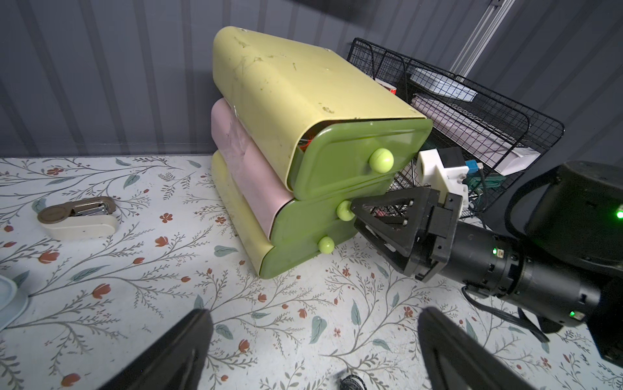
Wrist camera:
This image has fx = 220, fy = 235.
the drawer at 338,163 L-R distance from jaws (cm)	right by 2.5
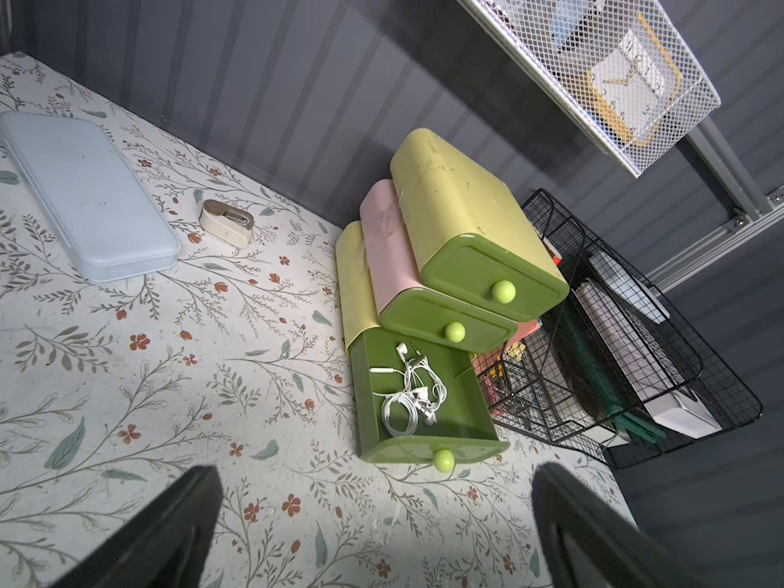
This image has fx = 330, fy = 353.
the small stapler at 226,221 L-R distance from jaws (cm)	left by 18.7
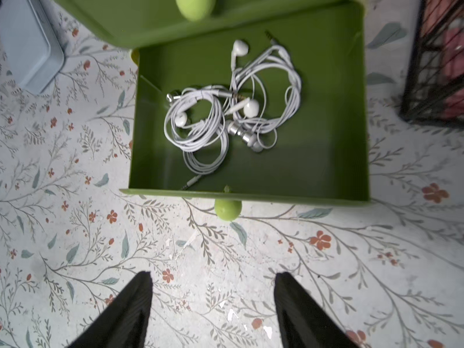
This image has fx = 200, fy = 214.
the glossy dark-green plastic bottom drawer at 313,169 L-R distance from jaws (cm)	right by 8.8
